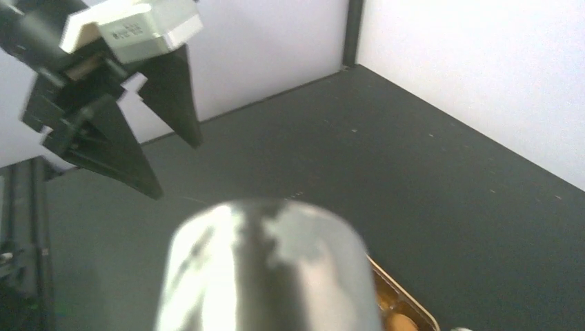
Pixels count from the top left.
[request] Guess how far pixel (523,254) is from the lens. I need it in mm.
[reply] about 386 mm
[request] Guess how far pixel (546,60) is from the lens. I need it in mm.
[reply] about 445 mm
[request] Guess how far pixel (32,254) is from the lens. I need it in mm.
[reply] about 393 mm
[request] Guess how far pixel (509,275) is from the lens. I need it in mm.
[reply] about 366 mm
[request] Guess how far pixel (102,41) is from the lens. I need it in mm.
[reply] about 174 mm
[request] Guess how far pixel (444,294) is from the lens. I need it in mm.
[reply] about 351 mm
